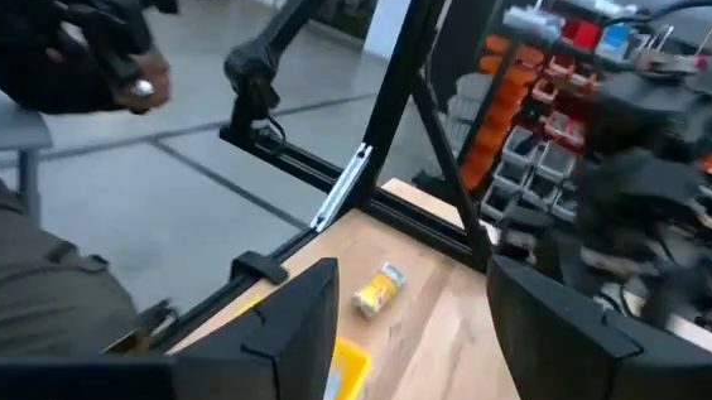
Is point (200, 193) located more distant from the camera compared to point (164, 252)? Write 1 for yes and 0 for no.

1

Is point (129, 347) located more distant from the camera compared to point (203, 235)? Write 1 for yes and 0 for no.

0

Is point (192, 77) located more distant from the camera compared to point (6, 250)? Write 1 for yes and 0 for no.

1

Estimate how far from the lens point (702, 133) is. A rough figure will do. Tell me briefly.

0.3 metres.

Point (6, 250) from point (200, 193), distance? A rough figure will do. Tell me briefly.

Close to 1.2 metres.

